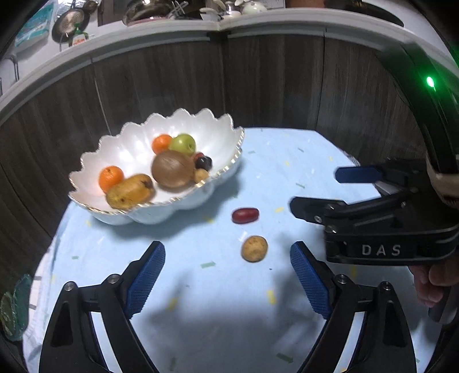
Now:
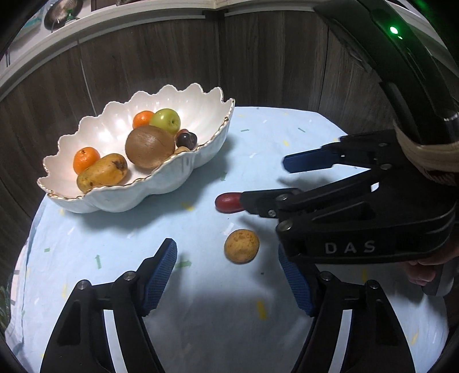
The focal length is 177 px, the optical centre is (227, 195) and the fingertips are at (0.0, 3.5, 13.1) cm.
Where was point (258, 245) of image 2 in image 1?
[266, 247]
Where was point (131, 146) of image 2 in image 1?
[158, 168]
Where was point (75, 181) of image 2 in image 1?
[103, 196]
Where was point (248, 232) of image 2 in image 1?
[260, 238]
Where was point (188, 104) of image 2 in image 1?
[201, 128]
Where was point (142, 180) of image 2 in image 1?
[178, 199]
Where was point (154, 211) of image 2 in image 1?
[180, 223]
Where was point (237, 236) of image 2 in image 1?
[251, 241]
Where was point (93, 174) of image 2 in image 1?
[124, 192]
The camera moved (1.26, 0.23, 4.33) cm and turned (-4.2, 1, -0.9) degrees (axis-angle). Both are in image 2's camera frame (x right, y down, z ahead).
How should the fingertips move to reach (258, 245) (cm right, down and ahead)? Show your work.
Same point in image 1: (266, 247)
Lens distortion: too large to triangulate
Estimated depth ≈ 12.9 cm
Right of the camera ≈ 2.3 cm
Down from the camera ≈ 3.8 cm
From the fingertips = (right, down, depth) − fingertips = (2.3, 3.8, 12.9) − (0.0, 3.5, 13.1) = (2.3, 0.3, -0.2) cm
Between the fingers? maybe
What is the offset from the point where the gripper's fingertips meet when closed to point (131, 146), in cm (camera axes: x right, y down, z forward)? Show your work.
Same point in image 1: (158, 168)
Lens distortion: too large to triangulate
Estimated depth ≈ 17.5 cm
Right of the camera ≈ -10.9 cm
Down from the camera ≈ -5.5 cm
From the fingertips = (right, down, depth) − fingertips = (-10.9, -5.5, 17.5) − (0.0, 3.5, 13.1) = (-10.9, -9.0, 4.4) cm
Between the fingers? no
